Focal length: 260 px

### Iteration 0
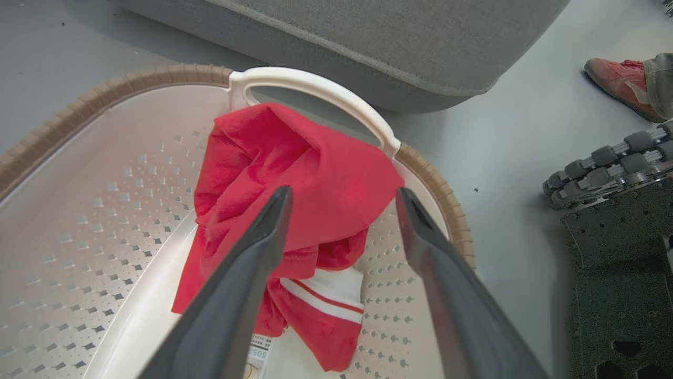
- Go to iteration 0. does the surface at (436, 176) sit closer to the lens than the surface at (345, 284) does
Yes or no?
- Yes

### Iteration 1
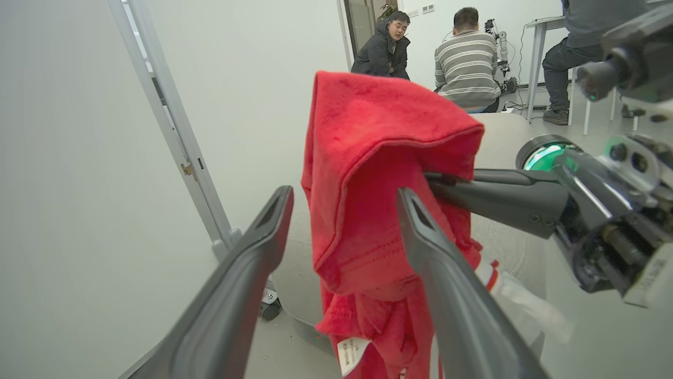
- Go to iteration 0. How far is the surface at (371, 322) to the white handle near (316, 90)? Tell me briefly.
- Approximately 18.0 cm.

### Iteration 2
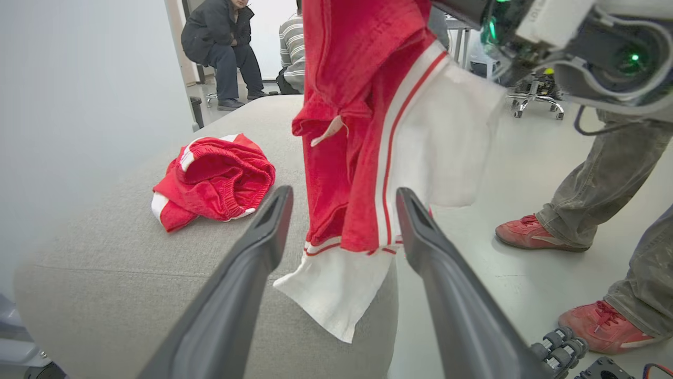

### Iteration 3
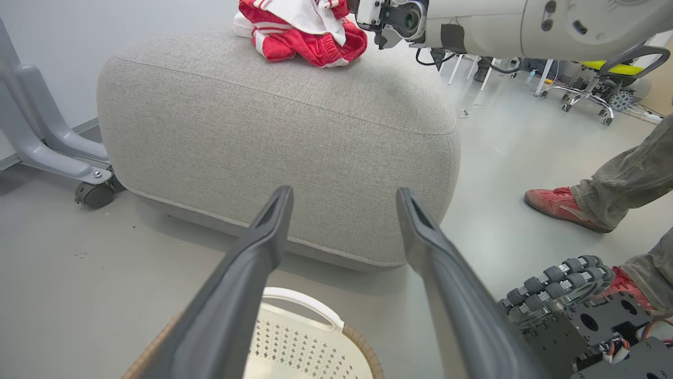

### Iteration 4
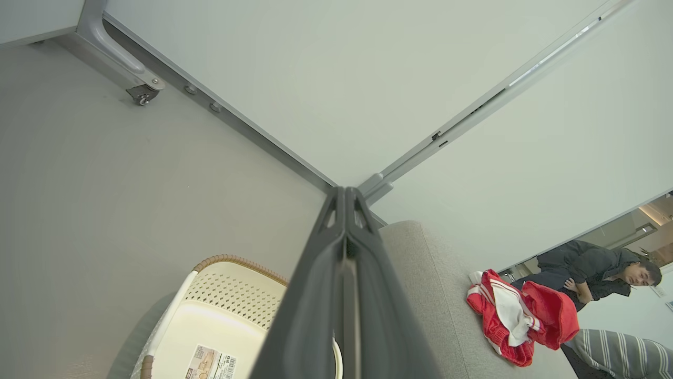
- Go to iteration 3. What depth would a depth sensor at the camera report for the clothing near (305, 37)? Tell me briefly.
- 34.4 cm from the camera.
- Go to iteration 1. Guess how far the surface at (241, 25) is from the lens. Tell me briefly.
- Approximately 86.4 cm.
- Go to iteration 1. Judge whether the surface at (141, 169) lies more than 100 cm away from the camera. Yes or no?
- No
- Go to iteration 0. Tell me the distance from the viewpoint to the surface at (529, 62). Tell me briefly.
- 60.4 cm, roughly.
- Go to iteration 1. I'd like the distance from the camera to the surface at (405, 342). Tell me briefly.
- Around 16.0 cm.
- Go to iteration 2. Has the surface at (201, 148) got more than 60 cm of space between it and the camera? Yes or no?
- No
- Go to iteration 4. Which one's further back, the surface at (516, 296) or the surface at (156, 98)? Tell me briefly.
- I think the surface at (156, 98).
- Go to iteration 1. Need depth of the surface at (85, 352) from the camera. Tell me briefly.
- It's about 55.2 cm away.
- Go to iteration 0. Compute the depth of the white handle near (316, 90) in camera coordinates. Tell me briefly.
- The depth is 15.4 cm.
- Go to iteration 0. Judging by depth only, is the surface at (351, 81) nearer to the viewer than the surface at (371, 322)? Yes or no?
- No
